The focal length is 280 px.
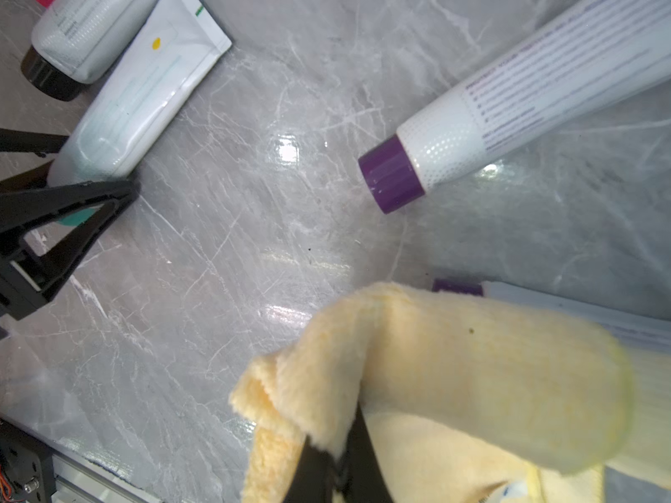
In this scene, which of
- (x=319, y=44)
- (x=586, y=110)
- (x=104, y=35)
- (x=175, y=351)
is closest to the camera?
(x=586, y=110)

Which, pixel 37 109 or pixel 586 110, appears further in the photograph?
pixel 37 109

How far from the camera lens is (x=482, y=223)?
0.424 ft

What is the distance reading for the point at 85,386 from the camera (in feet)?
0.84

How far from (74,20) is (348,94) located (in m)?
0.16

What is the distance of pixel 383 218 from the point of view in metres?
0.14

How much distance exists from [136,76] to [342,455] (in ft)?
0.69

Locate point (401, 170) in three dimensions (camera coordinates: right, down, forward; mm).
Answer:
(26, -30, 110)

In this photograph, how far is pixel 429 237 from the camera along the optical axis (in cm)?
13.8

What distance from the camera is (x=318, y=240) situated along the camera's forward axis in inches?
6.22

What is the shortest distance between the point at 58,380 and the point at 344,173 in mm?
327

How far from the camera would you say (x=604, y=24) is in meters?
0.09

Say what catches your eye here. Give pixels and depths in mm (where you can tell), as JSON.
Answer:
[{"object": "purple-capped tube", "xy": [555, 86], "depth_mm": 93}, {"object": "yellow cloth", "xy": [467, 369]}]

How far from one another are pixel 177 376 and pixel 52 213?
0.416 ft

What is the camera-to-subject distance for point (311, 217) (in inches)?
6.18

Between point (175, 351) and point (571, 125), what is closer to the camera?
point (571, 125)

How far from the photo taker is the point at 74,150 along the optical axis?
0.601 ft

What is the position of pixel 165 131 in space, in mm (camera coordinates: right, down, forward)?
(-109, -71, 180)
